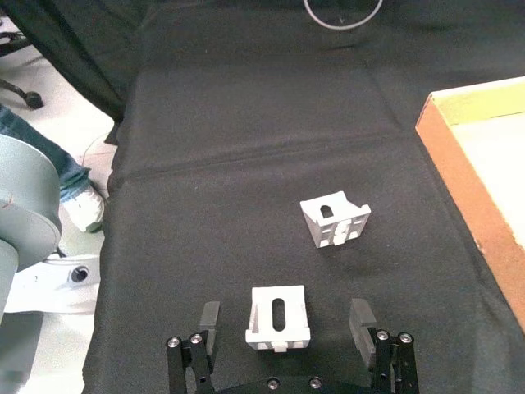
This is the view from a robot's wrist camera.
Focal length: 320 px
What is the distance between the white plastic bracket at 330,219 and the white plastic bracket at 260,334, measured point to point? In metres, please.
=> 0.082
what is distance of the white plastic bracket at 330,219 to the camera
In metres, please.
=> 0.208
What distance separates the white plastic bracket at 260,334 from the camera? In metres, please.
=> 0.176
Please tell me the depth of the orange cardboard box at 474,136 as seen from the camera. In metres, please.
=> 0.281
